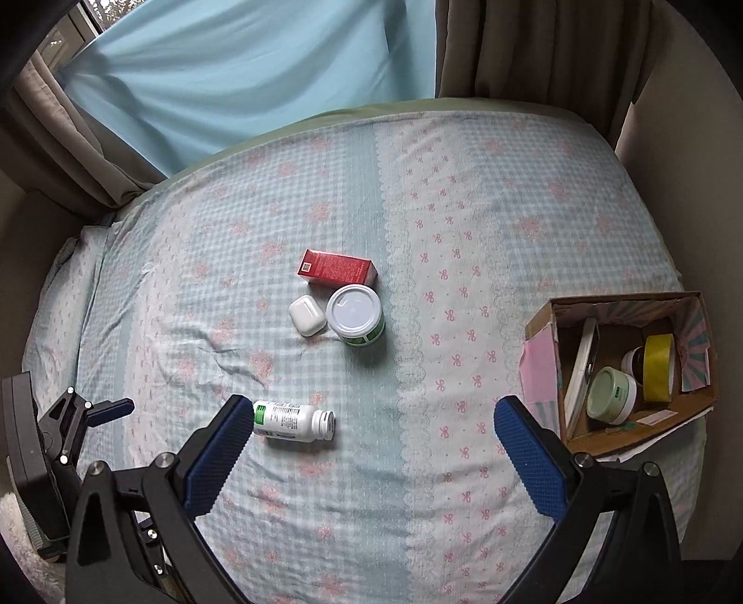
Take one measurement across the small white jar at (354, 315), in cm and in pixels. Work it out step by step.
Actual size ~ 6.9 cm
Opposite edges: (327, 323), (382, 309)
Apparent size = sqrt((382 - 327)**2 + (323 - 309)**2) = 57 px
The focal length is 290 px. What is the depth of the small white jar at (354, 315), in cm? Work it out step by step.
Distance from the camera = focal length * actual size / apparent size = 290 * 6.9 / 57 = 35.1 cm
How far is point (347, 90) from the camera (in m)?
0.689
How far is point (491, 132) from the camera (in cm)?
46.8
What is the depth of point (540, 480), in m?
0.069
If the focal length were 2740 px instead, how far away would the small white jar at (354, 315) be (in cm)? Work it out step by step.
Distance from the camera = focal length * actual size / apparent size = 2740 * 6.9 / 57 = 331.7 cm
